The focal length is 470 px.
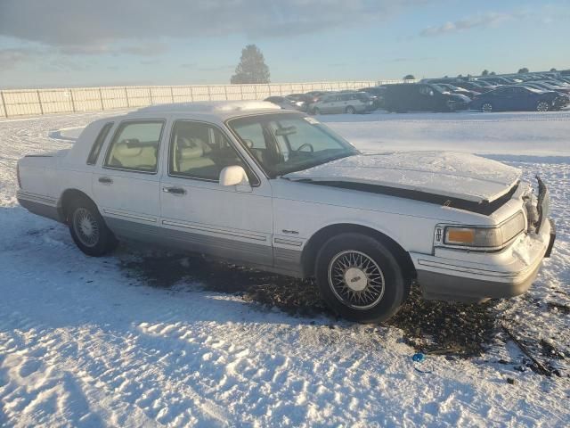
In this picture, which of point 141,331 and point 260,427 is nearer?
point 260,427

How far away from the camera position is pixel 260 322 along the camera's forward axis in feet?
12.9

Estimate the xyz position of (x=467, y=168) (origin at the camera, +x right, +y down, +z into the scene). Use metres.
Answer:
(1.58, -0.39, 4.11)

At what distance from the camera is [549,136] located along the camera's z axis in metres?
13.6

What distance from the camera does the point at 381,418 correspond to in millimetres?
2719

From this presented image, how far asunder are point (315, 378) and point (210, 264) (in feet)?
8.07

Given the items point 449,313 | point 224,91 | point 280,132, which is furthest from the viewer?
point 224,91

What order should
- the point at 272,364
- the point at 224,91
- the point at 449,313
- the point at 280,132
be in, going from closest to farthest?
1. the point at 272,364
2. the point at 449,313
3. the point at 280,132
4. the point at 224,91

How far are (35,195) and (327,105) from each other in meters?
23.3

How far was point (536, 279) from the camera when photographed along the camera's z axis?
4.52 metres

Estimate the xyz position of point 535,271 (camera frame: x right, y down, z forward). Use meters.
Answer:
(1.89, 0.43, 3.56)

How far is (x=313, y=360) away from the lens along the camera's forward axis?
3334 mm

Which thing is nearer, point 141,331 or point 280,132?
point 141,331

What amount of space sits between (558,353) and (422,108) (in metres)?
23.1

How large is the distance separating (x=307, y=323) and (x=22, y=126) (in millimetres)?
26522

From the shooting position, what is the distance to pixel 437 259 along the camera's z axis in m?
3.38

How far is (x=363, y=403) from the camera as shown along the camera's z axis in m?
2.85

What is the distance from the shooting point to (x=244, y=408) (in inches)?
111

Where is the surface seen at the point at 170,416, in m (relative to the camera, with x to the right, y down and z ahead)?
(-0.66, 1.18, 2.75)

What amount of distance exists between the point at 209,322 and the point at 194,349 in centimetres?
47

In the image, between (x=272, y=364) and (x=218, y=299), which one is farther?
(x=218, y=299)

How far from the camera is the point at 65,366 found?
328 cm

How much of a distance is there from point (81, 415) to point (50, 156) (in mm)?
4060
